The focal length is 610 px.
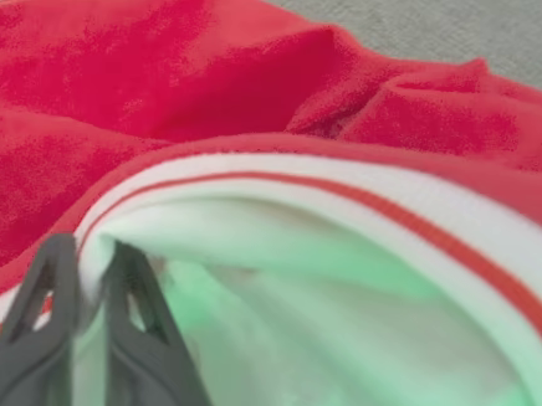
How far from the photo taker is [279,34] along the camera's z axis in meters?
0.18

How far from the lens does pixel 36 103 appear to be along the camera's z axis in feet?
0.58

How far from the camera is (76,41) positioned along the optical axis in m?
0.18

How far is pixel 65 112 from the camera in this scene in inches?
7.04

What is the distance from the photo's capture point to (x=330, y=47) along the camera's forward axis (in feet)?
0.57

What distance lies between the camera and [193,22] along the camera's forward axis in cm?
18.9

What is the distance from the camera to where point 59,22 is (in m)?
0.18

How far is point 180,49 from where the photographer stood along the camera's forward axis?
0.19 meters

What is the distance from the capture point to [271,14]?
0.19 metres
